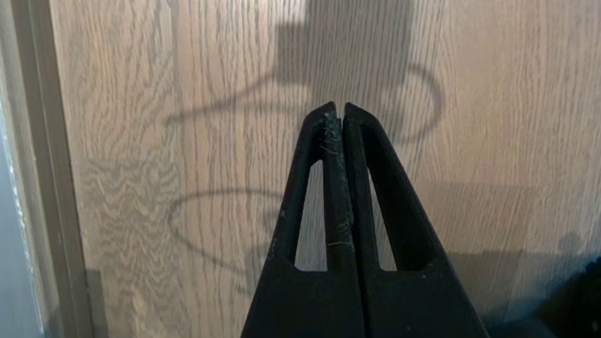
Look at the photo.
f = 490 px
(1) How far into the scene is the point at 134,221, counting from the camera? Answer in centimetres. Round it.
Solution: Approx. 56 cm.
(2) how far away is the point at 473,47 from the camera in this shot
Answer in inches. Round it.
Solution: Approx. 18 in.
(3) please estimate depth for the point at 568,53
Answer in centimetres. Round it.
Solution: Approx. 47 cm.
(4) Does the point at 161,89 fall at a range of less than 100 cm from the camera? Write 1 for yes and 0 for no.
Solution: 1
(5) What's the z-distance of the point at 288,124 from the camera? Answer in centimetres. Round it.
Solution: Approx. 51 cm.
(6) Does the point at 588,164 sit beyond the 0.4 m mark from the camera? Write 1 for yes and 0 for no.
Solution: 1
